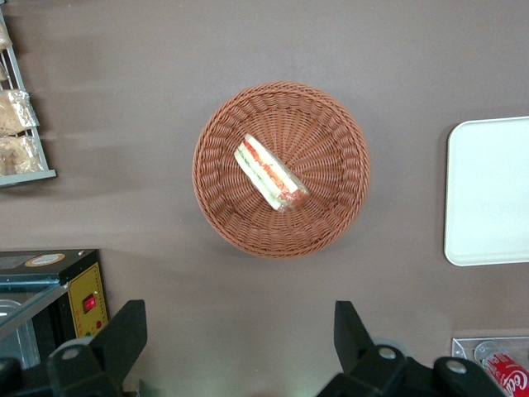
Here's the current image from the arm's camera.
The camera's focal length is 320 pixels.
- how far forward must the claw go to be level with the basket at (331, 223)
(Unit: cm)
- 39.8 cm
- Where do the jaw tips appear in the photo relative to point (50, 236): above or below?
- below
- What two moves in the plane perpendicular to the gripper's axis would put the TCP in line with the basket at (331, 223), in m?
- right by 0.128 m, down by 0.051 m
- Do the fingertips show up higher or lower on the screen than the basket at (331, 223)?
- lower
